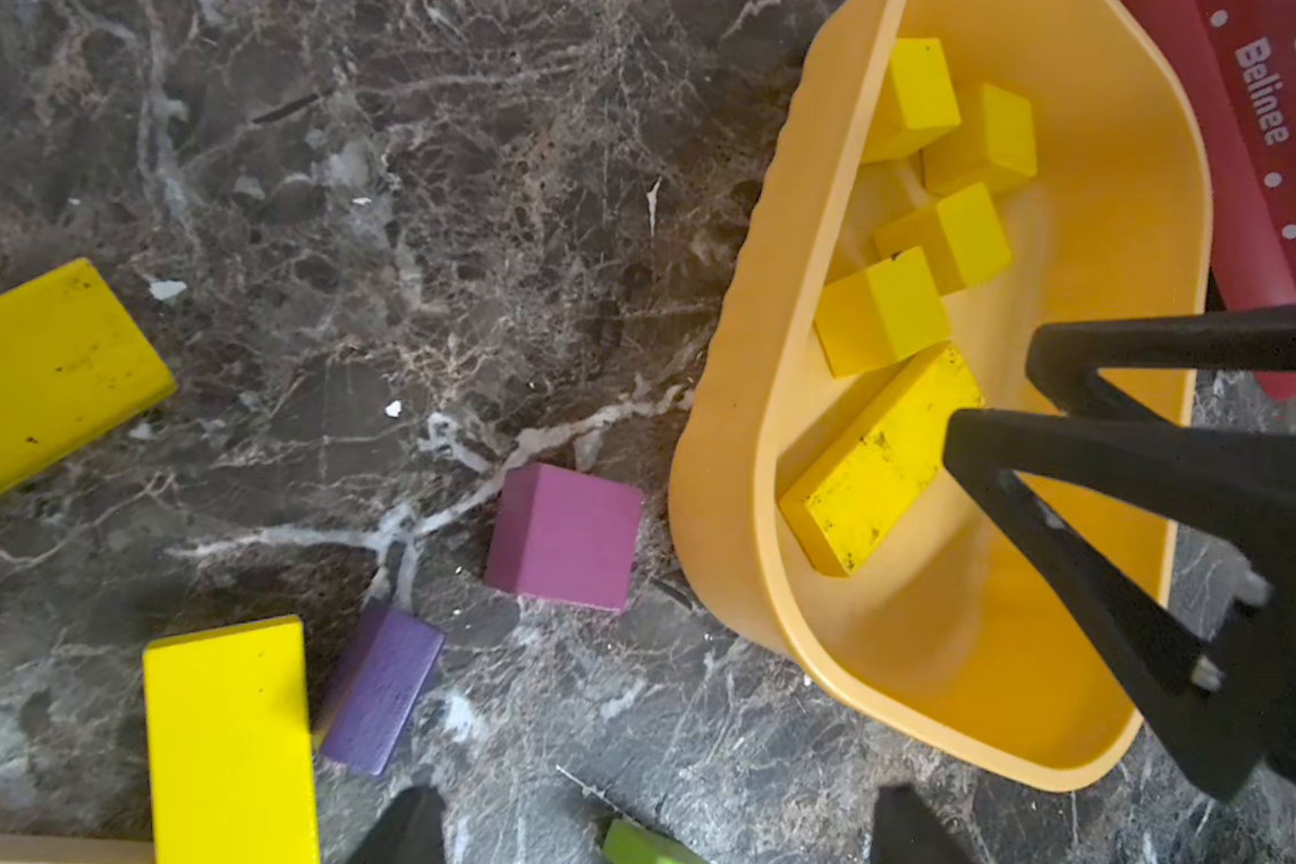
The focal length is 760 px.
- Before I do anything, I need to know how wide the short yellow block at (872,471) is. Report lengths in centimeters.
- 3.4 cm.
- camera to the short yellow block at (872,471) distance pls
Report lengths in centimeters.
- 25.3 cm.
